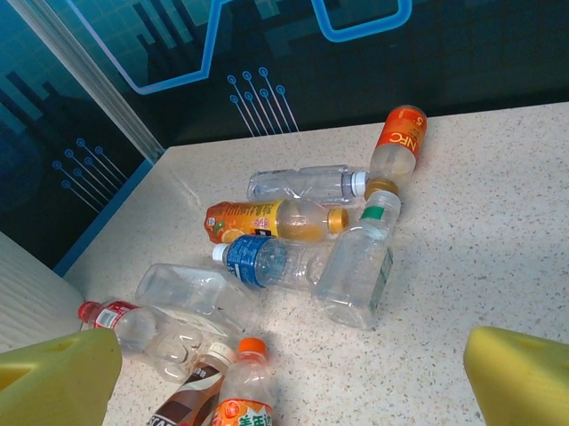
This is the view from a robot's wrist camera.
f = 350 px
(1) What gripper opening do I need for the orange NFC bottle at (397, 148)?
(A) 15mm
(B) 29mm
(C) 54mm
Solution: (C) 54mm
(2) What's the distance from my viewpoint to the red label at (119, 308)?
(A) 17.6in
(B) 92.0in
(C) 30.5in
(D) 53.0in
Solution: (A) 17.6in
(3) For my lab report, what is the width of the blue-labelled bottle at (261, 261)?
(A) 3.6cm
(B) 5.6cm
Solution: (B) 5.6cm
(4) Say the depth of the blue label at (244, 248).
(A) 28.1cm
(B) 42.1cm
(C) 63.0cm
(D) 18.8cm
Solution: (B) 42.1cm
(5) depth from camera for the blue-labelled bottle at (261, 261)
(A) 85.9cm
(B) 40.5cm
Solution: (B) 40.5cm
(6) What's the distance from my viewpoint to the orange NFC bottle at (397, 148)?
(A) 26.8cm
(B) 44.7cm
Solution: (B) 44.7cm
